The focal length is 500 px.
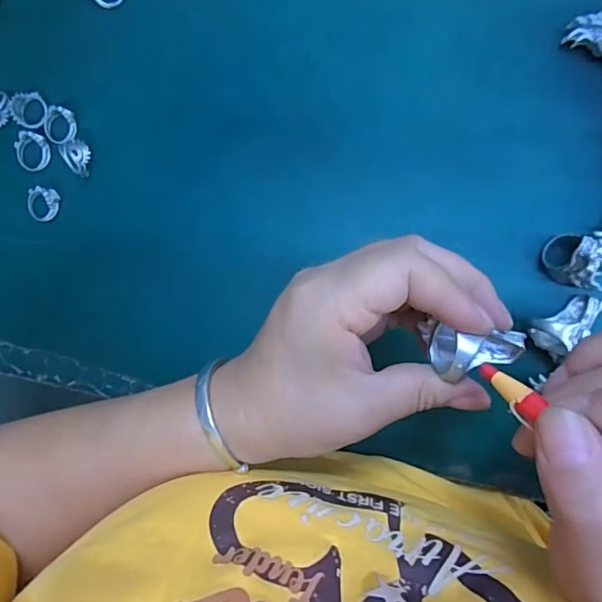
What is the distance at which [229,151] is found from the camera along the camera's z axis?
0.30m

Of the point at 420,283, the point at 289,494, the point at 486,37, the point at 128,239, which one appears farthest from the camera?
the point at 128,239

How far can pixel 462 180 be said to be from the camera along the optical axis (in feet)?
0.94

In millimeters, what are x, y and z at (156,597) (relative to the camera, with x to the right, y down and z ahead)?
(-45, 92, 148)

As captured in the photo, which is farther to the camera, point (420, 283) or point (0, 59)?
point (0, 59)

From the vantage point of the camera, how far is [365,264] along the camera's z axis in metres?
0.18

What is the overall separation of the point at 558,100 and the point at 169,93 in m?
0.22

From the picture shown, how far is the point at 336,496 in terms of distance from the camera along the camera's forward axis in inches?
8.27

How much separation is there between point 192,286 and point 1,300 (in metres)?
0.14

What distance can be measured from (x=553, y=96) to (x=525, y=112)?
0.052ft

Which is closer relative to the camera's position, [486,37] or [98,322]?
[486,37]

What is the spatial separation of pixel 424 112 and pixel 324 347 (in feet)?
0.56

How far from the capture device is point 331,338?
7.13 inches

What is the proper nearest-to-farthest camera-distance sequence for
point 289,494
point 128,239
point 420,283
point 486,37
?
point 420,283 → point 289,494 → point 486,37 → point 128,239

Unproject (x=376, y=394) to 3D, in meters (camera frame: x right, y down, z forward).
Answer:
(0.029, 0.037, 0.193)

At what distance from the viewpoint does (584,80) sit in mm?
277

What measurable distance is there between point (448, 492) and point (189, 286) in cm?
18.7

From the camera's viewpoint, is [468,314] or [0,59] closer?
[468,314]

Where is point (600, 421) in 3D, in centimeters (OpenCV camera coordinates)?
(8.4, 3.4, 14.3)

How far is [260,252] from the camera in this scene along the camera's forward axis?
29.7 cm

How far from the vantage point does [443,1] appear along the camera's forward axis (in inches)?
11.11

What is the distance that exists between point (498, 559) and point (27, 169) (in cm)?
33.4

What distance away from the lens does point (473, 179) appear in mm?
286
